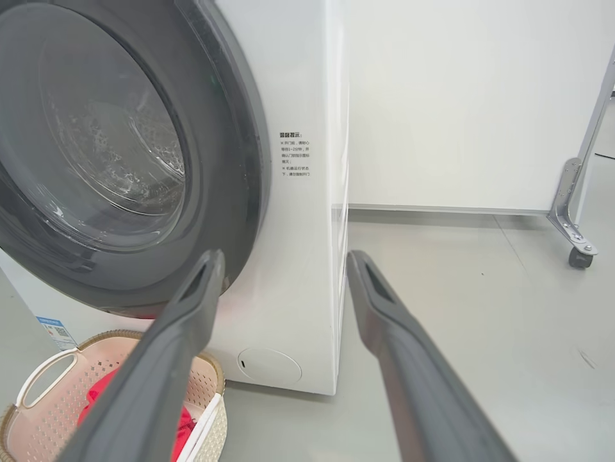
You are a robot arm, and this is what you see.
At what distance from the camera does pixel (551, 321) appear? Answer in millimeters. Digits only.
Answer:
705
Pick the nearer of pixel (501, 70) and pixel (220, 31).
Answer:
pixel (220, 31)
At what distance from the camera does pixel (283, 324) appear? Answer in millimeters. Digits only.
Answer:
448
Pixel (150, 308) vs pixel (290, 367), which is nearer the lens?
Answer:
pixel (150, 308)
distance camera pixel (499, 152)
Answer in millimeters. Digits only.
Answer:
870
